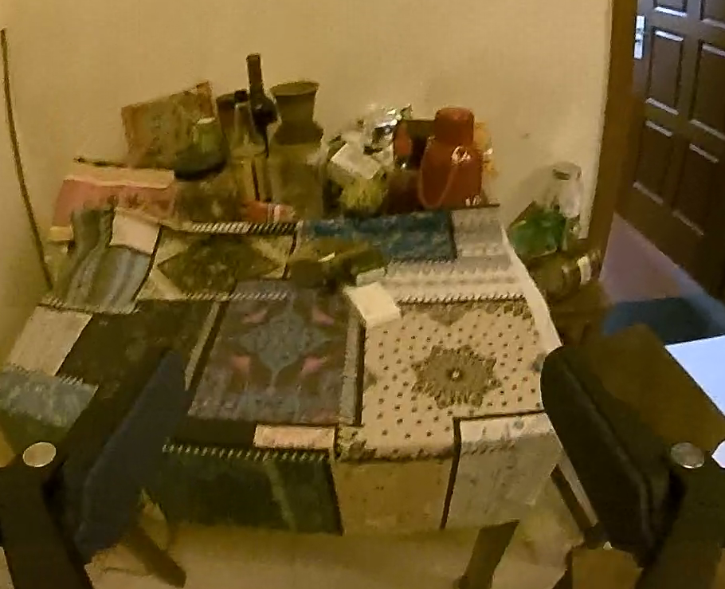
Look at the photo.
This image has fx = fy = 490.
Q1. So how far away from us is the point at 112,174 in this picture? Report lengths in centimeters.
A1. 82.1 centimeters

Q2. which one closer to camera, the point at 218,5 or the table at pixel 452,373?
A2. the table at pixel 452,373

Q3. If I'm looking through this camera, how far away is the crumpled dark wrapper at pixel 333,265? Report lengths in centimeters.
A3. 66.2 centimeters

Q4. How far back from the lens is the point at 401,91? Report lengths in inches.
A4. 37.9 inches

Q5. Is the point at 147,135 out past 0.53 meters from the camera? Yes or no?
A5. yes

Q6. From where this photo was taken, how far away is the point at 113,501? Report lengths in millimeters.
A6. 76 millimeters

